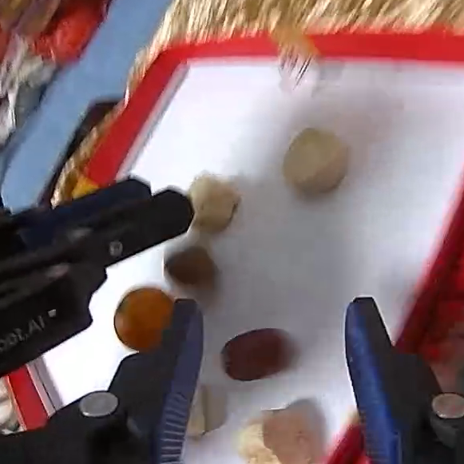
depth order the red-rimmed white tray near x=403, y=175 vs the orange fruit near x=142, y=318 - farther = the orange fruit
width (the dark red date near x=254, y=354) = 2 cm
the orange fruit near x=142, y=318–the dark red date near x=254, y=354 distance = 6 cm
